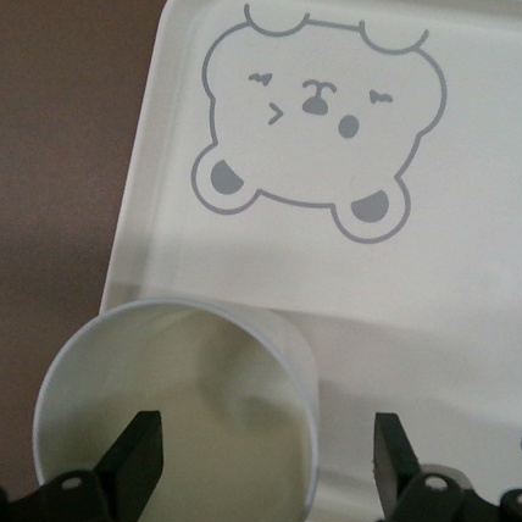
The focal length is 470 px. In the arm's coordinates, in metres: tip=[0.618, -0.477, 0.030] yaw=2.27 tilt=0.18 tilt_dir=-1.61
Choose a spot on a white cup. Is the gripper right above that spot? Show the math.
White cup: at (226, 370)
Spot straight below the gripper: (282, 419)
Error right in the image ≈ -0.024 m
Error up in the image ≈ 0.021 m
Image right, in the arm's axes = (cos(yaw), sin(yaw)) = (cos(2.27), sin(2.27)) = (-0.644, 0.765)
Image up, in the arm's axes = (-sin(yaw), cos(yaw)) = (-0.765, -0.644)
Move = error right × image right + error up × image up = -0.024 × (-0.644, 0.765) + 0.021 × (-0.765, -0.644) = (-0.001, -0.032) m
Goal = tip + move = (0.618, -0.477) + (-0.001, -0.032) = (0.617, -0.509) m
Distance to move = √((-0.001)² + (-0.032)²) = 0.032 m
Lined up (within 0.02 m)? 0.032 ≥ 0.02, so no
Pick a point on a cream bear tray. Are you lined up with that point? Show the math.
Cream bear tray: at (429, 171)
Spot straight below the gripper: (282, 419)
Error right in the image ≈ 0.063 m
Error up in the image ≈ 0.101 m
Image right, in the arm's axes = (cos(yaw), sin(yaw)) = (cos(2.27), sin(2.27)) = (-0.644, 0.765)
Image up, in the arm's axes = (-sin(yaw), cos(yaw)) = (-0.765, -0.644)
Move = error right × image right + error up × image up = 0.063 × (-0.644, 0.765) + 0.101 × (-0.765, -0.644) = (-0.118, -0.017) m
Goal = tip + move = (0.618, -0.477) + (-0.118, -0.017) = (0.500, -0.494) m
Distance to move = √((-0.118)² + (-0.017)²) = 0.119 m
Lined up (within 0.02 m)? 0.119 ≥ 0.02, so no
